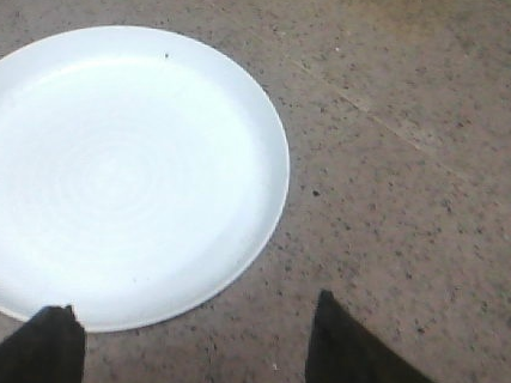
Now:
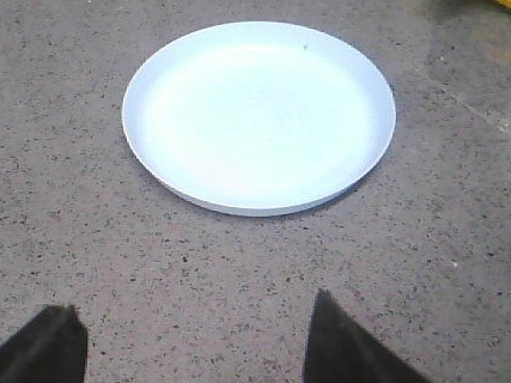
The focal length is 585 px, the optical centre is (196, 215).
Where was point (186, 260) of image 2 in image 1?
out of view
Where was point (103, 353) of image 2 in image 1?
out of view
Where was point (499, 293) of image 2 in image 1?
out of view
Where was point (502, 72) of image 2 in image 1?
[408, 62]
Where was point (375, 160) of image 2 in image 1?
[271, 224]
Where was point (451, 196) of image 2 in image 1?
[368, 254]
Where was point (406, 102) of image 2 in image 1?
[300, 120]
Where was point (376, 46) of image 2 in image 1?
[256, 39]
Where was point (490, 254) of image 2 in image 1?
[421, 334]
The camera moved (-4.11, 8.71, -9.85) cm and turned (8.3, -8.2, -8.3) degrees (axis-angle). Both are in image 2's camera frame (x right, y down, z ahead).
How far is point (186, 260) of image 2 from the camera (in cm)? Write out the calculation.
In image 1: out of view, so can't triangulate
Estimated depth ≈ 35.0 cm
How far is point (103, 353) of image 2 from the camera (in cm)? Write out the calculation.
In image 1: out of view, so can't triangulate
Estimated depth ≈ 31.7 cm
